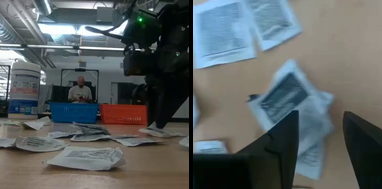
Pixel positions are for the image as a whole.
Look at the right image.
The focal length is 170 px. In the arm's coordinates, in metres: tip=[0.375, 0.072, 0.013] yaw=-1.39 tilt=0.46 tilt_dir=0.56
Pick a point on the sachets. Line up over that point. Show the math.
Sachets: pixel (288, 102)
Going straight down, the gripper lands at: (322, 122)
Error right in the picture ≈ -0.023 m
Error up in the picture ≈ 0.013 m
Picture right, in the arm's axes = (cos(yaw), sin(yaw)) = (cos(-1.39), sin(-1.39)) = (0.180, -0.984)
Picture up, in the arm's axes = (-sin(yaw), cos(yaw)) = (0.984, 0.180)
Move = error right × picture right + error up × picture up = -0.023 × (0.180, -0.984) + 0.013 × (0.984, 0.180) = (0.009, 0.025) m
New position = tip + move = (0.375, 0.072) + (0.009, 0.025) = (0.384, 0.097) m
Length of the move = √(0.009² + 0.025²) = 0.027 m
Lined up to begin with (within 0.02 m)? 0.027 ≥ 0.02, so no
